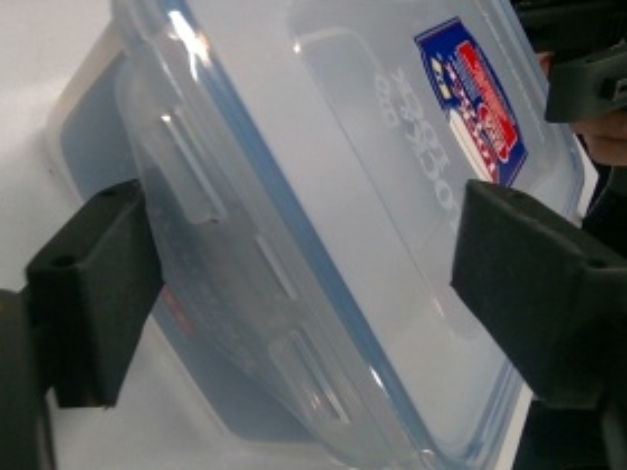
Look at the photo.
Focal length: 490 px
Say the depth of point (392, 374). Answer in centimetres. About 8.7 centimetres from the camera.
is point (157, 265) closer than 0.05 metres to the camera No.
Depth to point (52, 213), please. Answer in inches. The camera is 4.7 inches from point (52, 213).
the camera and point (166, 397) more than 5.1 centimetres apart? Yes.
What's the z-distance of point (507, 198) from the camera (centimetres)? Roughly 9.6 centimetres from the viewpoint.
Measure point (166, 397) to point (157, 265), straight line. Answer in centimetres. That's roughly 5.0 centimetres.
